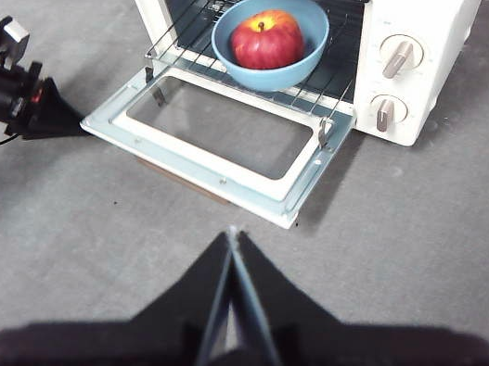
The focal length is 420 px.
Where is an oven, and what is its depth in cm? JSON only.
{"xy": [256, 148], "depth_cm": 52.9}
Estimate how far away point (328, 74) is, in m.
0.47
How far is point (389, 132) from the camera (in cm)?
46.0
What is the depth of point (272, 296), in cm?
8.9
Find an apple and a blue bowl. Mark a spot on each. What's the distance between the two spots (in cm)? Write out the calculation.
Apple: at (266, 41), depth ≈ 41.0 cm
Blue bowl: at (312, 18), depth ≈ 42.5 cm
Gap in the image plane ≈ 5.4 cm
Depth gap = 42.5 - 41.0 = 1.5 cm
Total distance = √(gap in the image plane² + depth gap²) = √(5.4² + 1.5²) = 5.6 cm
